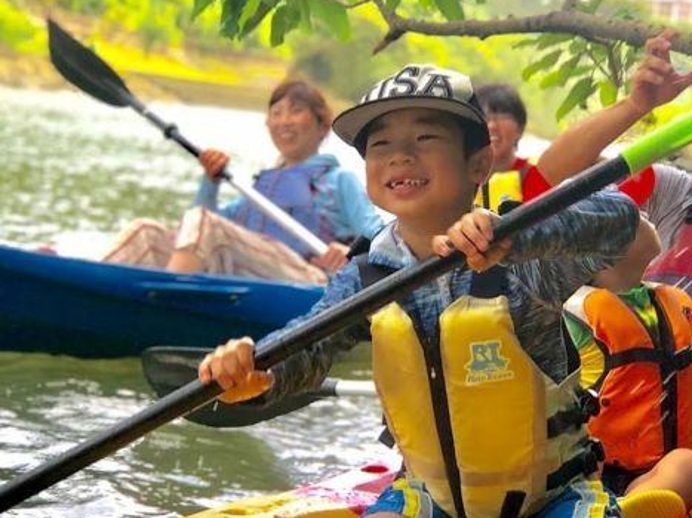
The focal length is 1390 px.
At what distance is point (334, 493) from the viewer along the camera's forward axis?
293 centimetres

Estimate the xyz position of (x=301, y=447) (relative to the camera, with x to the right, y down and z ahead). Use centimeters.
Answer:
(-15, 66, 483)

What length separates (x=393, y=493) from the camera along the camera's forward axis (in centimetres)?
247

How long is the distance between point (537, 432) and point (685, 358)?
0.73 meters

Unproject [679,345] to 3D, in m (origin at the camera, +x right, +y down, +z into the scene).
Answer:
(0.71, 0.19, 2.94)

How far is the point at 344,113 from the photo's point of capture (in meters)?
2.32

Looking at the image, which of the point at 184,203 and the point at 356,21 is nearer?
the point at 184,203

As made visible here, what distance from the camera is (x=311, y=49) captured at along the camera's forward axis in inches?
1623

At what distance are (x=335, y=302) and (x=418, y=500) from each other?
0.40 meters

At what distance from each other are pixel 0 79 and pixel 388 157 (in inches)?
1334

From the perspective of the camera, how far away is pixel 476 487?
235cm

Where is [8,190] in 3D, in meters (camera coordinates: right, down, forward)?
(-3.08, -0.63, 12.82)

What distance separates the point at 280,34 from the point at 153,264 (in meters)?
2.61

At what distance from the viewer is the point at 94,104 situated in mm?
35407

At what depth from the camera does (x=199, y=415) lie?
4.16 metres

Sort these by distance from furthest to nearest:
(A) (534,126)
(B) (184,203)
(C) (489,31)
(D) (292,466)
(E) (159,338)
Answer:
(A) (534,126) → (B) (184,203) → (E) (159,338) → (D) (292,466) → (C) (489,31)

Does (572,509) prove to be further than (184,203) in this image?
No

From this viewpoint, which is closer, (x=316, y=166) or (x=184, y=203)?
(x=316, y=166)

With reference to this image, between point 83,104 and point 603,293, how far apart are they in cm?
3276

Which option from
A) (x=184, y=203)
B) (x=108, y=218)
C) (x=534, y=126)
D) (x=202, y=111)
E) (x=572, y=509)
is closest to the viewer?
(x=572, y=509)

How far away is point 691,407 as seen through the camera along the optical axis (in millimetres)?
2996

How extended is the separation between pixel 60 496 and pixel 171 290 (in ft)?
4.96

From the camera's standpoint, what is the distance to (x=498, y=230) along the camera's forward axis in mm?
2188
